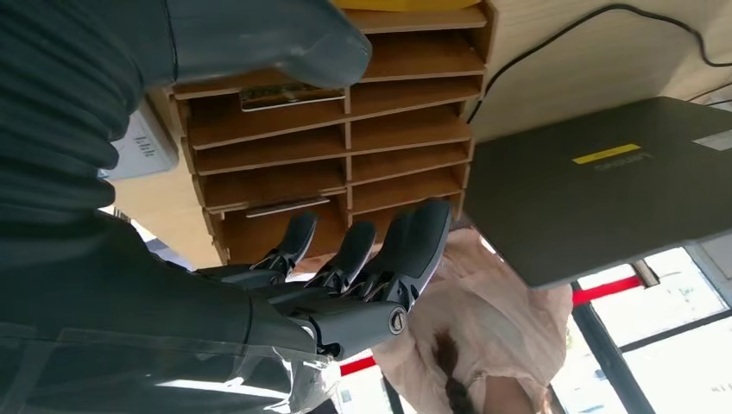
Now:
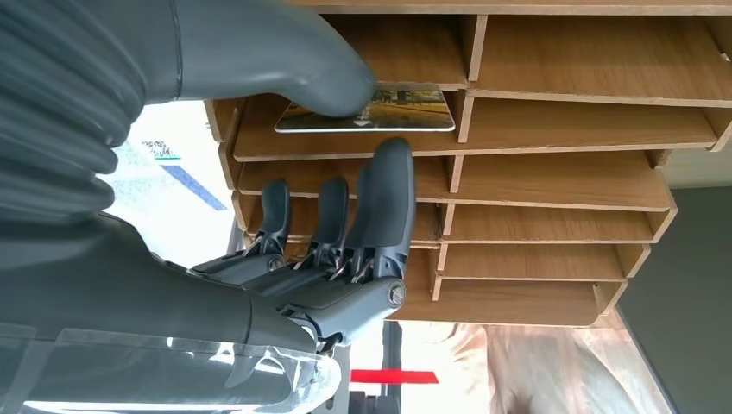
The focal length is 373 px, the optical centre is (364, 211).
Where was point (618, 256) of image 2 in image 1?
[454, 175]
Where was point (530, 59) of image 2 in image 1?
[376, 59]
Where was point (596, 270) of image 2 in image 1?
[444, 187]
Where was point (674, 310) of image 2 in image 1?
[494, 207]
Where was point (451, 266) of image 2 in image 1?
[356, 204]
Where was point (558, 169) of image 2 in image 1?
[406, 125]
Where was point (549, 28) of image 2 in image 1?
[382, 40]
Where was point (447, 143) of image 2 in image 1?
[339, 114]
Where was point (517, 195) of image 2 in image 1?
[386, 143]
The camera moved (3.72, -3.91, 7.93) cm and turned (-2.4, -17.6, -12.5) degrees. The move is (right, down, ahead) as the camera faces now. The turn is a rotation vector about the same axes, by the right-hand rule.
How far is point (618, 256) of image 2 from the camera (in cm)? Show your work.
Match in image 1: (454, 175)
Lens distortion: small
With the camera's turn undone = (454, 175) rotated by (2.4, 17.6, 12.5) degrees = (598, 190)
Parallax in y = 190 − 256 = -66 px
Pixels from centre = 190 − 211 = -21 px
Depth = (focal length × move down − pixels from centre × move ahead) ÷ parallax = (373 × (-3.91) − (-21) × 7.93) ÷ (-66) = (-1458.43 − (-166.53)) ÷ (-66) = -1291.9 ÷ (-66) = 19.6 cm
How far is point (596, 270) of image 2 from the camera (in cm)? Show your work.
Match in image 1: (444, 187)
Lens distortion: small
With the camera's turn undone = (444, 187) rotated by (2.4, 17.6, 12.5) degrees = (582, 201)
Parallax in y = 201 − 270 = -69 px
Pixels from centre = 201 − 211 = -10 px
Depth = (focal length × move down − pixels from centre × move ahead) ÷ parallax = (373 × (-3.91) − (-10) × 7.93) ÷ (-69) = (-1458.43 − (-79.3)) ÷ (-69) = -1379.13 ÷ (-69) = 20.0 cm
